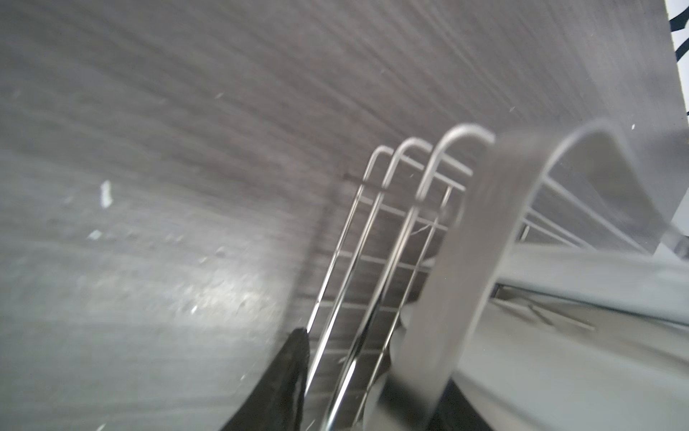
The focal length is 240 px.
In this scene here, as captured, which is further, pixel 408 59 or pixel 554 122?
pixel 554 122

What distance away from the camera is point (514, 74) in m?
0.197

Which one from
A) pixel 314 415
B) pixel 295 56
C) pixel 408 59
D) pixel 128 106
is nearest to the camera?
pixel 128 106

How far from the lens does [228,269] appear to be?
0.443 ft

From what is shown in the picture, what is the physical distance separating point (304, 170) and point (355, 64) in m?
0.063

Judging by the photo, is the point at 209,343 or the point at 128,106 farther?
the point at 209,343

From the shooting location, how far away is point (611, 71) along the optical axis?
0.863ft

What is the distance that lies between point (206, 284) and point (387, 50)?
0.532 feet

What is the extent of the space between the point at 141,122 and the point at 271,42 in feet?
0.219

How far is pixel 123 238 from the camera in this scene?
111 millimetres

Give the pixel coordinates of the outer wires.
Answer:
(367, 231)

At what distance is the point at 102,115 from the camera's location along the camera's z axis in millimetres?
98

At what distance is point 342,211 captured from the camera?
0.518ft

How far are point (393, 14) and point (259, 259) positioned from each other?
0.507 feet

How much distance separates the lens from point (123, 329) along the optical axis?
120mm

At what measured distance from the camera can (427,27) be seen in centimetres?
15.1

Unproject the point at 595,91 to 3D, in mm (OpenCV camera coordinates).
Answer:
(260, -116, 259)

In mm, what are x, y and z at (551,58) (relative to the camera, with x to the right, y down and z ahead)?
(174, -122, 212)
